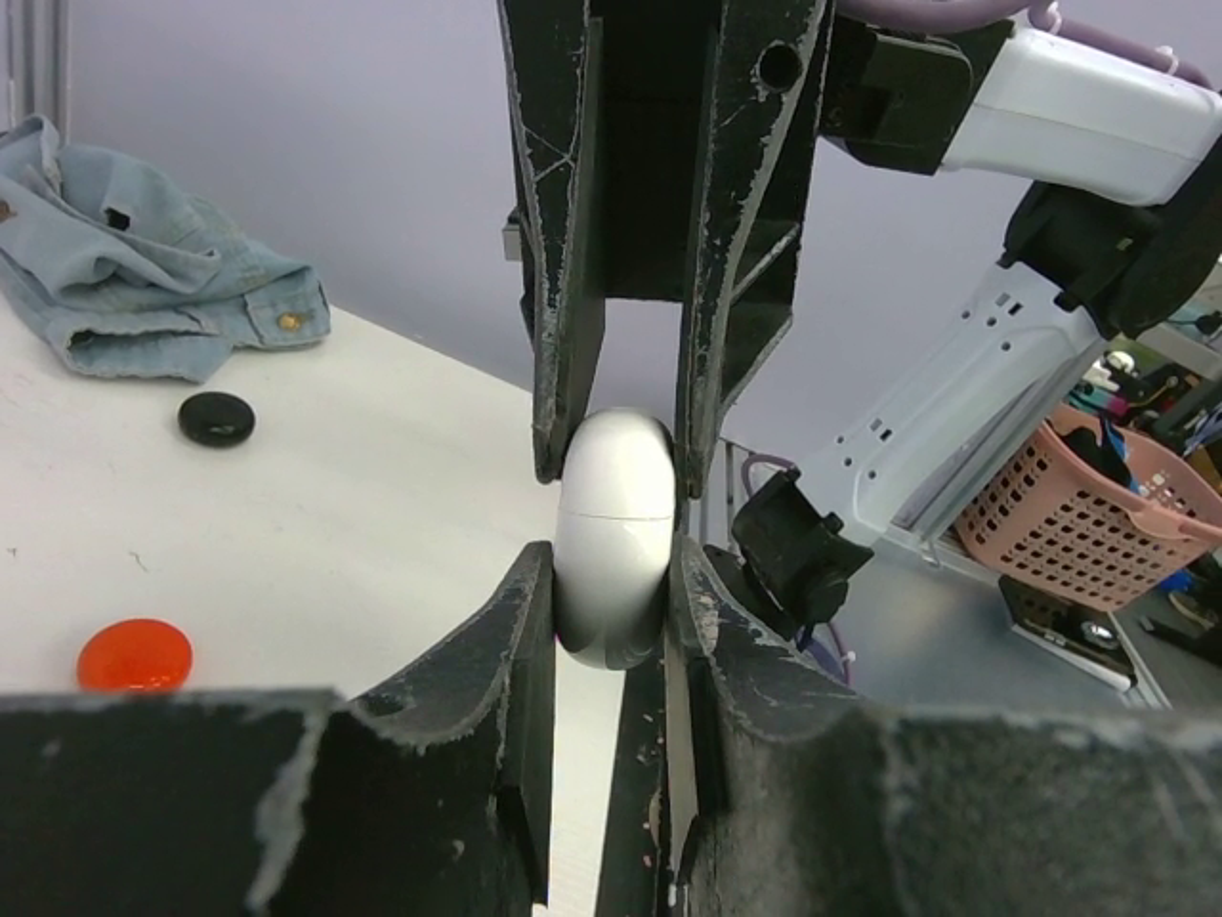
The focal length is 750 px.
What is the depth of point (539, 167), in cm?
14.2
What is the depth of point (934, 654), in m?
0.691
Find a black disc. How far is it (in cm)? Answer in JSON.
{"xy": [216, 419], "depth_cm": 52.0}
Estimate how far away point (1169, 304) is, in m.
0.413
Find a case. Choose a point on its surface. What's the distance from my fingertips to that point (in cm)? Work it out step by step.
Where the fingertips would meet: pixel (610, 553), depth ≈ 14.9 cm
Case: pixel (611, 539), depth ≈ 11.9 cm
Ahead = object depth − fingertip depth = 11.9 − 14.9 = -3.0 cm
Right of the fingertips ≈ 0.1 cm
Down from the fingertips ≈ -0.6 cm
Straight-line distance = √(ahead² + right² + down²) = √((-3.0)² + 0.1² + (-0.6)²) = 3.1 cm
